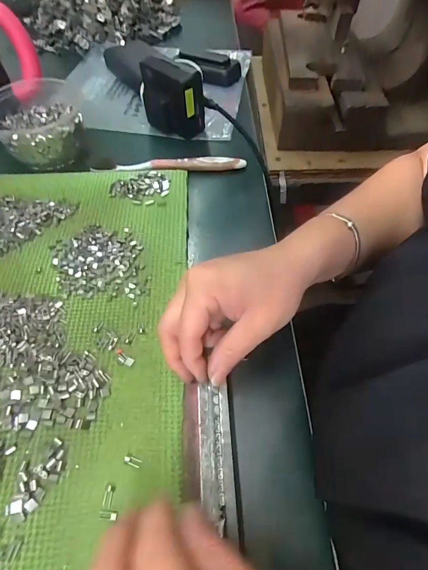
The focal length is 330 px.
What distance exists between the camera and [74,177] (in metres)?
0.399

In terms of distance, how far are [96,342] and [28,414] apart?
0.069m

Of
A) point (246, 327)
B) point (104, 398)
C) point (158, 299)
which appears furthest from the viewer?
point (158, 299)

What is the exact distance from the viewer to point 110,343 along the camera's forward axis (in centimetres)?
26.9

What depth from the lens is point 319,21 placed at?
0.493 meters

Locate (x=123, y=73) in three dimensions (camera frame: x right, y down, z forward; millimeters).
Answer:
(-139, -324, 538)

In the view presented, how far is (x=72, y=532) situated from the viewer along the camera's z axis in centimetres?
19.6

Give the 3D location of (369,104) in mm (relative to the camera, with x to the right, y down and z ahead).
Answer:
(189, -217, 407)

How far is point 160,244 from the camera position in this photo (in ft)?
1.091

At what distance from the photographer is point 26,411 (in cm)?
23.9

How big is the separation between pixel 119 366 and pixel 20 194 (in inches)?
9.91

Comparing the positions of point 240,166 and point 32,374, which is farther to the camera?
point 240,166

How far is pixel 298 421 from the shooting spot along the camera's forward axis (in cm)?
23.9

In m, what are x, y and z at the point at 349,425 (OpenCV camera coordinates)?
(0.069, 0.073, 0.160)

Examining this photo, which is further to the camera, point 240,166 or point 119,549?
point 240,166

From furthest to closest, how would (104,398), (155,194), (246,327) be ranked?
(155,194) → (104,398) → (246,327)

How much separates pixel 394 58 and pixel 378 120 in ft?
0.314

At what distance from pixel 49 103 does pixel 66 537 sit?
0.471m

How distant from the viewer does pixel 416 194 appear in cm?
27.5

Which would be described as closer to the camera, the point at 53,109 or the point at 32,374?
the point at 32,374

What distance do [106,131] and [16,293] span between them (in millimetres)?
280

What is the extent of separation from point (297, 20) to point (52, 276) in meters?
0.522

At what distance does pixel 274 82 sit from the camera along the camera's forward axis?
0.523 meters
